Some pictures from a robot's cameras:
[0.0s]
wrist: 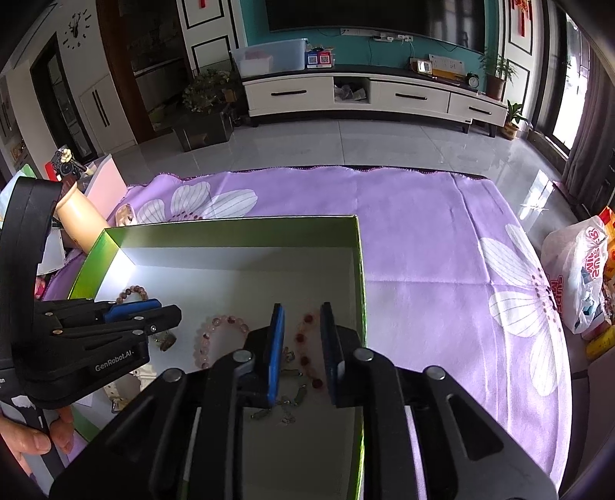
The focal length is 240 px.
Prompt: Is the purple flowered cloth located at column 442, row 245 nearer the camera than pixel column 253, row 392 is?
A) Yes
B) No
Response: B)

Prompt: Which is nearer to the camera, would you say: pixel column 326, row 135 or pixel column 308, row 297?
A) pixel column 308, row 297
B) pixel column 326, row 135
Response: A)

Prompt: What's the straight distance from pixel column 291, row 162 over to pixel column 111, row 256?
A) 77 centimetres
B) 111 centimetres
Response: B)

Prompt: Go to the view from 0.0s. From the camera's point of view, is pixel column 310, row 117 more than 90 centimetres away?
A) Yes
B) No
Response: A)

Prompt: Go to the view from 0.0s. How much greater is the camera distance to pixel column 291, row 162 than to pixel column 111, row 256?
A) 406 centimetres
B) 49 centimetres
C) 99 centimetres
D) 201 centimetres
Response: C)

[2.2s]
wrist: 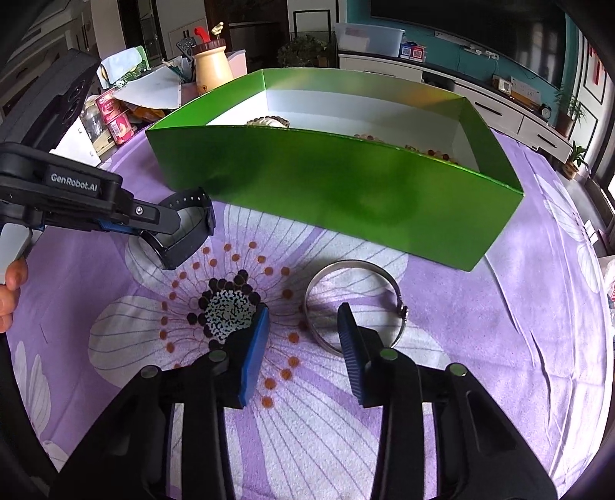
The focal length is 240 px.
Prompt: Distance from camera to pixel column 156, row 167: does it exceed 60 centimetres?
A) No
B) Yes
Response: A)

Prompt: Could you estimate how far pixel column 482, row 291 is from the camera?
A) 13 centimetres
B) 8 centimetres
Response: A)

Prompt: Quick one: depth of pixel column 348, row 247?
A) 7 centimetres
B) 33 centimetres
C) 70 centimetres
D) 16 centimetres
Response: D)

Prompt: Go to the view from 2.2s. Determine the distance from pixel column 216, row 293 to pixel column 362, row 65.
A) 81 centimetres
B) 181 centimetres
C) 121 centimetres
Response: B)

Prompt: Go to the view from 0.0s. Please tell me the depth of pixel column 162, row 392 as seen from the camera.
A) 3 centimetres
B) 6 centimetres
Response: B)

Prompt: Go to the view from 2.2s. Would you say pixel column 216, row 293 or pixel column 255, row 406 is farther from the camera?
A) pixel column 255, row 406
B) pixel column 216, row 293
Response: B)

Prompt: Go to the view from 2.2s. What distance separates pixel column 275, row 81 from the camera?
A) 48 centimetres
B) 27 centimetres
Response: B)

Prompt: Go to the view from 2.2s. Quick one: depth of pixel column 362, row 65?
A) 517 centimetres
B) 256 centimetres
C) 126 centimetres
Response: C)

